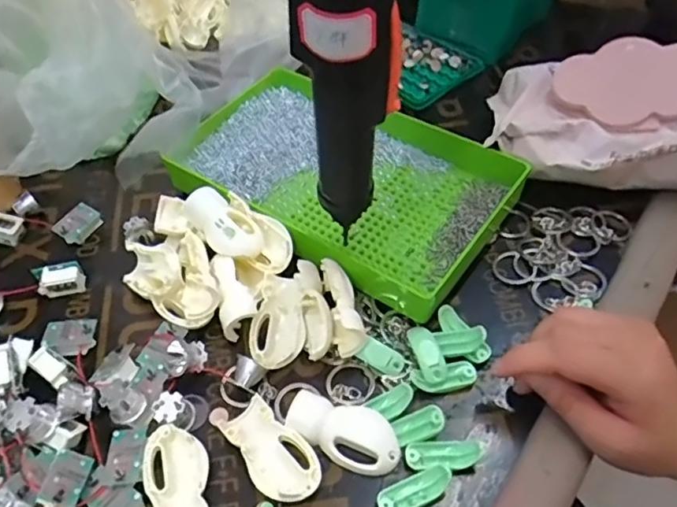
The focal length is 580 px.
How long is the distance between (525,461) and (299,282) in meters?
0.172

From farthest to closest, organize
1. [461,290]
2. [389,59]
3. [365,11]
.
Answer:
[461,290], [389,59], [365,11]

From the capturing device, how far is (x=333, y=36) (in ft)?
0.813

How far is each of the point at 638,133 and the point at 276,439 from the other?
0.327m

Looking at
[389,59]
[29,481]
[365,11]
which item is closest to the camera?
[365,11]

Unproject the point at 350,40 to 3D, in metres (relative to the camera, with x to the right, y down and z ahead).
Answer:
(0.005, -0.092, 0.249)

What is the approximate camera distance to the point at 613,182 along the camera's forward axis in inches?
17.10

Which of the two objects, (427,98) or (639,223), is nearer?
(639,223)

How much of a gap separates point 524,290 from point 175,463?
0.824 ft

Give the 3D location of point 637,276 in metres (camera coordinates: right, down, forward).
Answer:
(0.200, 0.016, 0.395)

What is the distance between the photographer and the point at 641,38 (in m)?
0.428

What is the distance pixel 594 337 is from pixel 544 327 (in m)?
0.026

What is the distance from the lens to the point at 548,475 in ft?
1.028

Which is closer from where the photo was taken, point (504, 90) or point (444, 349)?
point (444, 349)

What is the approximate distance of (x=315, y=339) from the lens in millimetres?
356

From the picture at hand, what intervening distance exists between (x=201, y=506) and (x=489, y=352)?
0.632 ft

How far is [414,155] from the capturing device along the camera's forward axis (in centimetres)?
47.0

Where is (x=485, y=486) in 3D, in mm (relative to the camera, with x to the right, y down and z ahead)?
(80, 127, 320)

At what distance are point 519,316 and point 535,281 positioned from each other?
0.109ft

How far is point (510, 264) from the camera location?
414mm

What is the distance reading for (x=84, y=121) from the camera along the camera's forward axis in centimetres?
40.6

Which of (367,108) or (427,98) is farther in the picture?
(427,98)

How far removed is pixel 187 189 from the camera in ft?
1.519
